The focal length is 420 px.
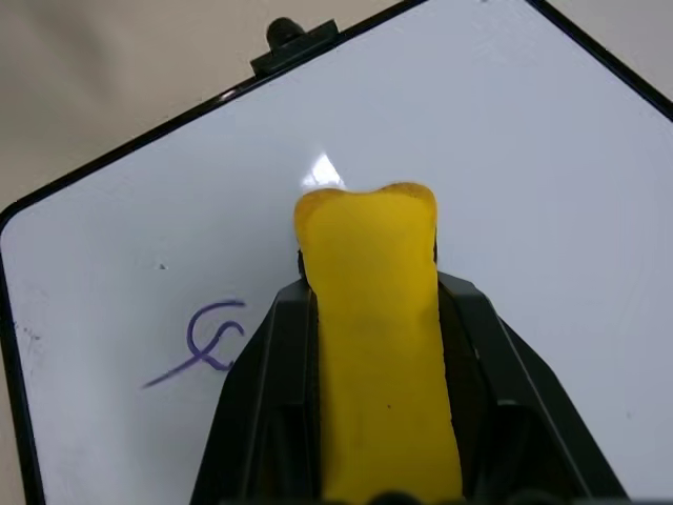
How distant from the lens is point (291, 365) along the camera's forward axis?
0.220ft

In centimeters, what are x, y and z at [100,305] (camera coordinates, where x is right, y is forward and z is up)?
(-7.3, 13.0, -1.7)

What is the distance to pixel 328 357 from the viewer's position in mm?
81

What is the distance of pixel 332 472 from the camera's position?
74 millimetres

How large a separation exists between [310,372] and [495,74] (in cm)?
11.8

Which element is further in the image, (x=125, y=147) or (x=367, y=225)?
(x=125, y=147)

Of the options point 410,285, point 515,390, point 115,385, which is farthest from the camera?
point 115,385

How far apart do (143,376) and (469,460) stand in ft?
0.315

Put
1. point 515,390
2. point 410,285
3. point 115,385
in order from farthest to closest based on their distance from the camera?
point 115,385, point 410,285, point 515,390

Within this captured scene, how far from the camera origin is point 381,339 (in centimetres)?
8.2

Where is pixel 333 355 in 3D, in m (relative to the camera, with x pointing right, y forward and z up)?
(0.001, 0.081, -0.020)

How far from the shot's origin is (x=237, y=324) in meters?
0.126

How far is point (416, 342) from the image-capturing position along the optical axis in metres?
0.082

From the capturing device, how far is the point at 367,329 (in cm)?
8.3

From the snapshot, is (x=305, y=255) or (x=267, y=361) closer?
(x=267, y=361)

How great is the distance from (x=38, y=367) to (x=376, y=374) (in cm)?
10.6

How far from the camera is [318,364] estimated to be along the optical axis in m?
0.080

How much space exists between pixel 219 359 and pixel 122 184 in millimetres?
71

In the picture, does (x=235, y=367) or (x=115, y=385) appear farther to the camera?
(x=115, y=385)

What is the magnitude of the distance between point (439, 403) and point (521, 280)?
0.185 feet

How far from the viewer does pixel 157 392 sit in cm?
12.2

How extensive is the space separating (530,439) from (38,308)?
5.49 inches

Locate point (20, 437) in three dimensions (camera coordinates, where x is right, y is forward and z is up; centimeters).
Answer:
(-8.6, 11.4, -5.1)
